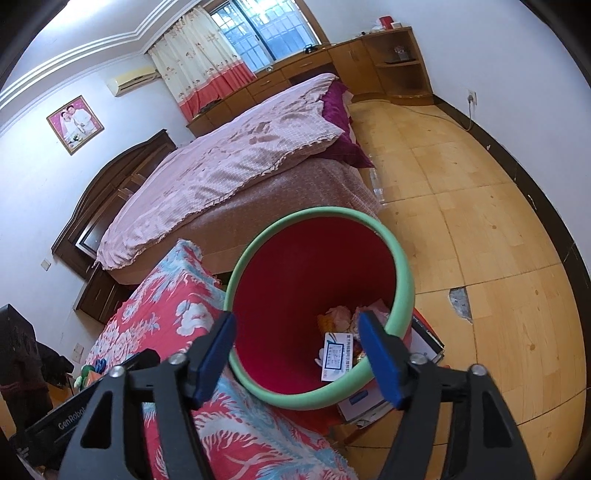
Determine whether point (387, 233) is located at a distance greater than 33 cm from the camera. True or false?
false
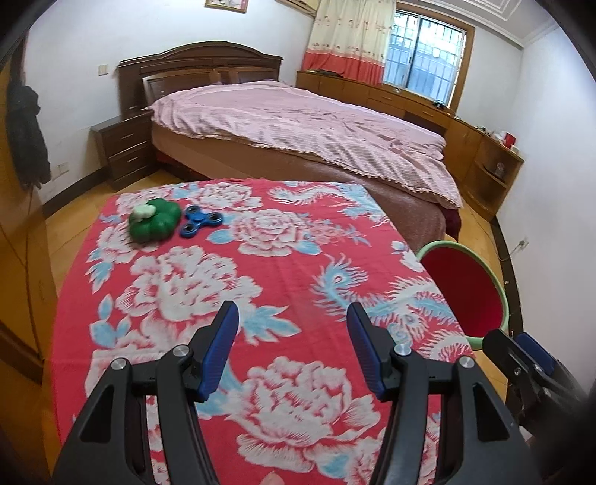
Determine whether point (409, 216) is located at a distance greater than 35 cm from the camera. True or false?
true
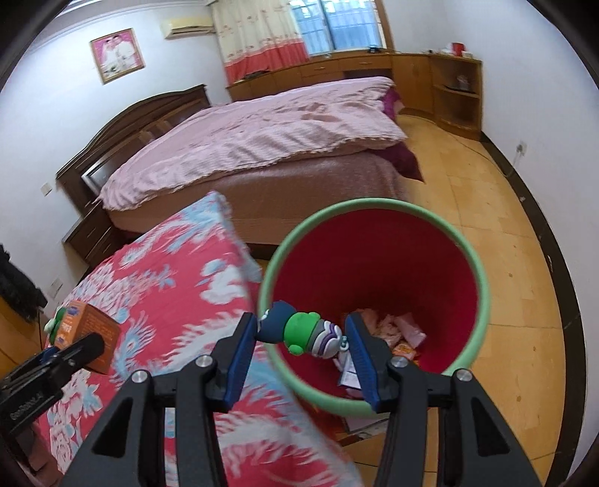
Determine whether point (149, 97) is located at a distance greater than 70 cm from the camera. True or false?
true
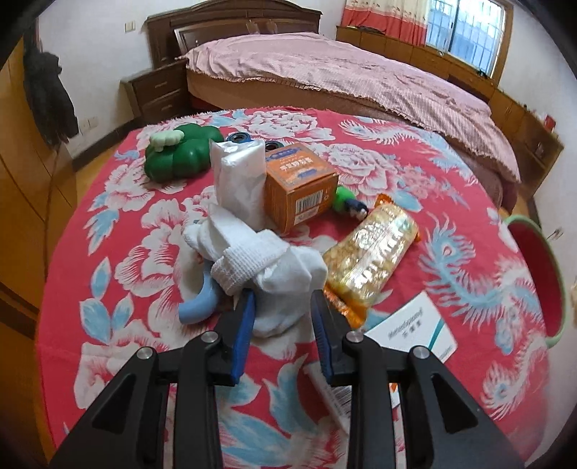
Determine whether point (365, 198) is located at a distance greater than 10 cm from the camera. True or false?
true
